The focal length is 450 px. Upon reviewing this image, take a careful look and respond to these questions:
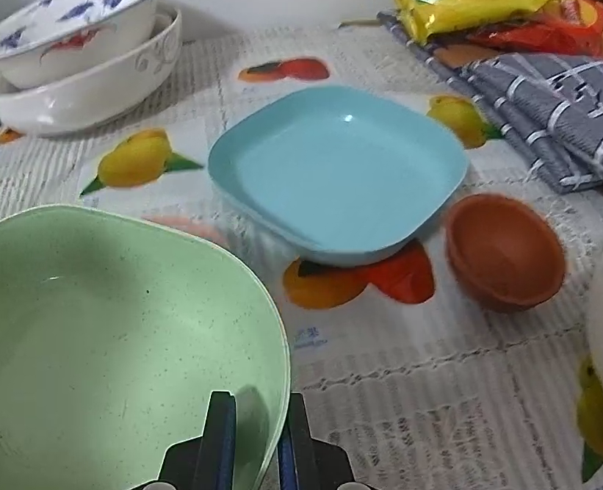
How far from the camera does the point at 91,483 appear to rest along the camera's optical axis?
0.379 feet

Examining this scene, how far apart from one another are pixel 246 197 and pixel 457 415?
0.573 feet

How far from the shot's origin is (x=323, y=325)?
226mm

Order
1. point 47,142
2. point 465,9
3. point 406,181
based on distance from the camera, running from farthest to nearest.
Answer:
1. point 465,9
2. point 47,142
3. point 406,181

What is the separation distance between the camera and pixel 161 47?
1.064ft

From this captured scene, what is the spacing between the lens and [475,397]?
0.20 m

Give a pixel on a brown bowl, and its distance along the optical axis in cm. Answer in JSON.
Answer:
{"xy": [504, 250], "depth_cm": 24.2}

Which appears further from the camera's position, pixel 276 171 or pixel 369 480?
pixel 276 171

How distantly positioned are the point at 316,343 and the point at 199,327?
91 mm

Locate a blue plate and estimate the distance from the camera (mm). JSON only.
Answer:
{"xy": [336, 166], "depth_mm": 298}

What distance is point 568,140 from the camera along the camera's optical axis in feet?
0.88

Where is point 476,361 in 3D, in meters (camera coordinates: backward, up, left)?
(-0.211, -0.056, -0.089)

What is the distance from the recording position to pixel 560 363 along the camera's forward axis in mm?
209

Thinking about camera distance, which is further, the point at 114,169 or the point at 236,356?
the point at 114,169

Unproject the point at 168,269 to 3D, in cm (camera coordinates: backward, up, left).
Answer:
(-14.5, -0.8, 4.4)

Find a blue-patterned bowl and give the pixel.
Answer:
[78, 26]

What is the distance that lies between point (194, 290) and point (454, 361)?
13.7 centimetres

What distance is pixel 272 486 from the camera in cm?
17.6

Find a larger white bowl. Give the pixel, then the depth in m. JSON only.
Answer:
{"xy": [86, 92], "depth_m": 0.299}

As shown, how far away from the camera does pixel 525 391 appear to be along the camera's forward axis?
0.20 m

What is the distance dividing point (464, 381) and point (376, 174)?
5.71 inches
